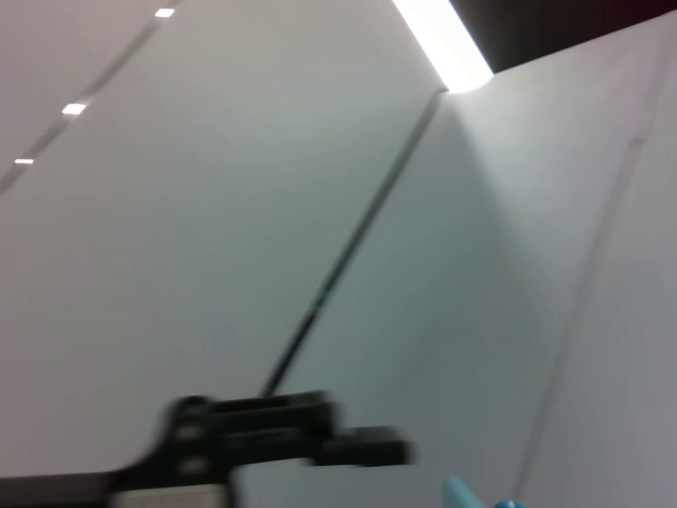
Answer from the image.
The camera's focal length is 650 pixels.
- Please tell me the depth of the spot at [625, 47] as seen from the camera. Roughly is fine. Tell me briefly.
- 30 inches or so.
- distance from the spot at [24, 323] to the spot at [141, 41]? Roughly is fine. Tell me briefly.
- Around 13 inches, point to point.
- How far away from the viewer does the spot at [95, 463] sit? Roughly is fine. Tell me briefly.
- Depth: 28 inches.
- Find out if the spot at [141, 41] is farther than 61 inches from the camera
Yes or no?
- No.
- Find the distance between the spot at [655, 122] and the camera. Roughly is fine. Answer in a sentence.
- It's 26 inches away.
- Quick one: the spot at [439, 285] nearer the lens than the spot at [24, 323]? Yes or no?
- No.
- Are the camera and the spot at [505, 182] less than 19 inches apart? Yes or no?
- No.
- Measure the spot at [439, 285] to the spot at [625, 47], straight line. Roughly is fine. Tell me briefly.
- Roughly 14 inches.
